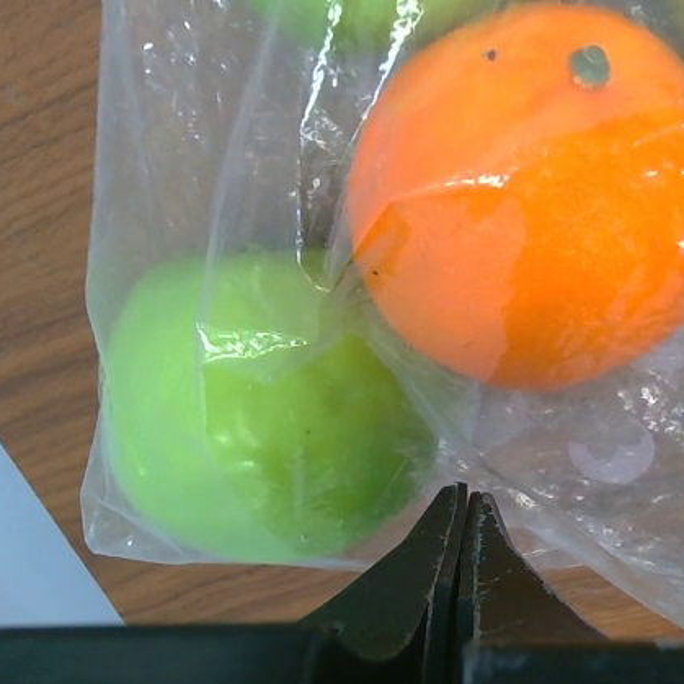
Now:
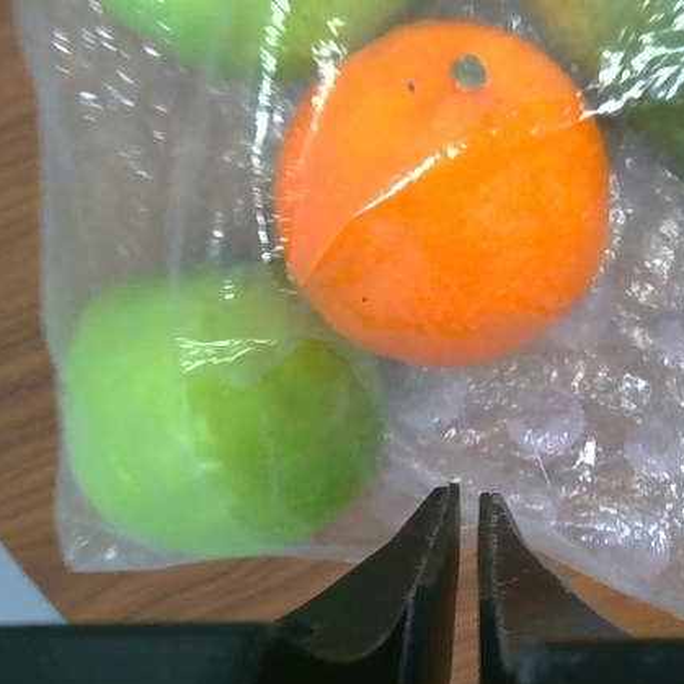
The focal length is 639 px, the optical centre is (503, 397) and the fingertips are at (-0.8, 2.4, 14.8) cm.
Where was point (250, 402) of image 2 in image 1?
[276, 400]
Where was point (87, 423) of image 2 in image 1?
[118, 403]
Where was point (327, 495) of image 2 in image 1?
[363, 508]
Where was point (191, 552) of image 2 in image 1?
[209, 551]
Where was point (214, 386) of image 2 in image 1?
[235, 380]
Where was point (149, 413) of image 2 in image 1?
[173, 401]
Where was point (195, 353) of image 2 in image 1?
[217, 343]
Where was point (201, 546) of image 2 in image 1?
[220, 546]
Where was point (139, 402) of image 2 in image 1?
[166, 388]
